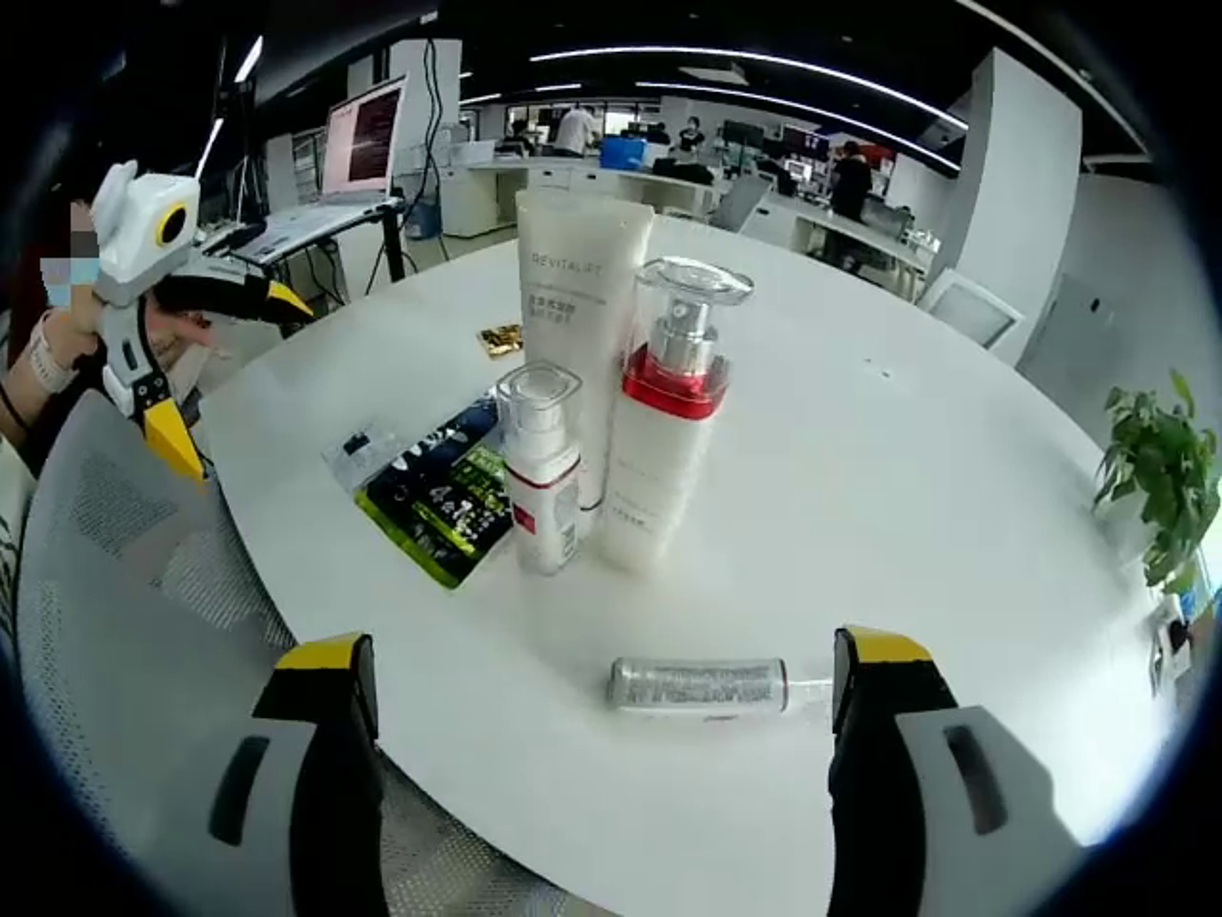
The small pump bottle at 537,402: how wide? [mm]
30 millimetres
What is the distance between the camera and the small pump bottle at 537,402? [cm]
That's 14.4 centimetres.
